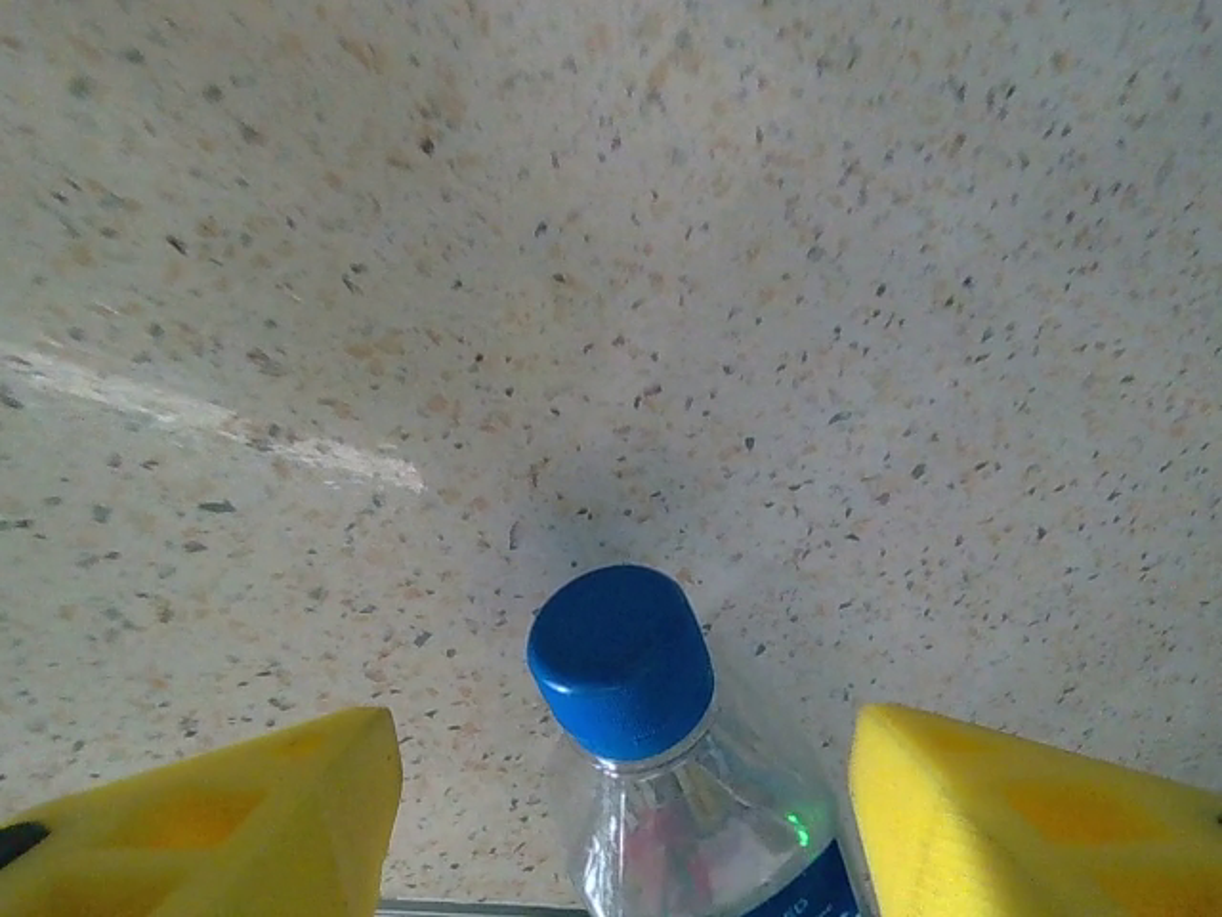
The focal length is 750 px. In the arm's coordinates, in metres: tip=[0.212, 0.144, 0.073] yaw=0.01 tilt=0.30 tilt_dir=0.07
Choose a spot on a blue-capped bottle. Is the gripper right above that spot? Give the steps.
Blue-capped bottle: at (621, 660)
Spot straight below the gripper: (527, 509)
Gap right in the picture ≈ 0.008 m
Gap up in the picture ≈ -0.011 m
Picture right, in the arm's axes = (cos(yaw), sin(yaw)) = (cos(0.01), sin(0.01)) = (1.000, 0.010)
Picture up, in the arm's axes = (-sin(yaw), cos(yaw)) = (-0.010, 1.000)
Move = gap right × picture right + gap up × picture up = 0.008 × (1.000, 0.010) + (-0.011) × (-0.010, 1.000) = (0.008, -0.011) m
Goal = tip + move = (0.212, 0.144) + (0.008, -0.011) = (0.220, 0.133) m
Length of the move = √(0.008² + (-0.011)²) = 0.014 m
Lined up (within 0.02 m)? 0.014 < 0.02, so yes
